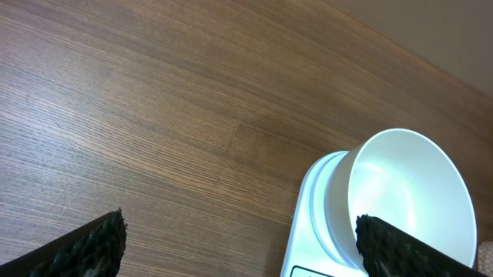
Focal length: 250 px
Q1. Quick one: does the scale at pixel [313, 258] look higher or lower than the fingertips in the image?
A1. Lower

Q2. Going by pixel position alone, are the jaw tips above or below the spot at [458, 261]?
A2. Above

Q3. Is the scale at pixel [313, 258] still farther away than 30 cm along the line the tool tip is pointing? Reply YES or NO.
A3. NO

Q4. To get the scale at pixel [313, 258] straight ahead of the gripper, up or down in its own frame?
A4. Down

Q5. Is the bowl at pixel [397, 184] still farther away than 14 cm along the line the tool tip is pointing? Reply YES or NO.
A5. YES

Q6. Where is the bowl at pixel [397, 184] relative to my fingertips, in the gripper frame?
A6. Right by 7.7 in, down by 4.8 in, forward by 7.6 in

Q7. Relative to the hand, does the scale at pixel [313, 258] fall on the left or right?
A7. Right

